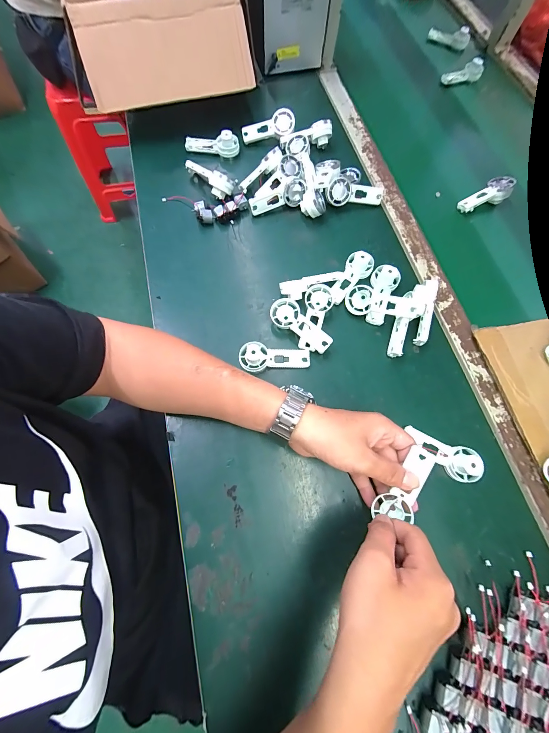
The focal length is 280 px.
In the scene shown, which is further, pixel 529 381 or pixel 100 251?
pixel 100 251

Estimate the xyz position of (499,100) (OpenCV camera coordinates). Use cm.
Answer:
(52.5, -62.0, 64.8)

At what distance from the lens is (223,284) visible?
16.36 inches

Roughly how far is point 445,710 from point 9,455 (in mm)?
433

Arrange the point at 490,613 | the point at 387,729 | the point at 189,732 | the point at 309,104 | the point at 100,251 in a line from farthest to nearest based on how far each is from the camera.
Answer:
the point at 100,251 → the point at 189,732 → the point at 309,104 → the point at 490,613 → the point at 387,729

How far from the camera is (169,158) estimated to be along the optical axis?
501 mm

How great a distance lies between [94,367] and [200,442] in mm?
144

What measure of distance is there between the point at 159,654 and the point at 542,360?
64.1 cm

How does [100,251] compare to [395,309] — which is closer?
[395,309]

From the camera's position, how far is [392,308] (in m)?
0.371

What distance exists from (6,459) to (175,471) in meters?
0.164

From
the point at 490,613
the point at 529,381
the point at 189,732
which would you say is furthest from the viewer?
the point at 189,732

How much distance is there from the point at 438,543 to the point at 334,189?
1.663 ft

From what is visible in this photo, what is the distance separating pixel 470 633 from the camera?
0.272 metres

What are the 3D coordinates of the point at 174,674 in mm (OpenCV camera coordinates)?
(-135, 415, 375)

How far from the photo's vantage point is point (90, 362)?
286mm

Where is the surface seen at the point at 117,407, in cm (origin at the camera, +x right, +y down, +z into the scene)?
(-29.8, 7.8, 52.6)

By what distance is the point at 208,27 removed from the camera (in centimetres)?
46.0

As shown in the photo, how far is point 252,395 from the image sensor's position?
0.922ft

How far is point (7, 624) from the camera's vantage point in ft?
0.528

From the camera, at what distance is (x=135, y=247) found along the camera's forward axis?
1330 mm

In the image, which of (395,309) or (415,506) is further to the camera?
(395,309)

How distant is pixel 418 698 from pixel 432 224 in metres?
1.010
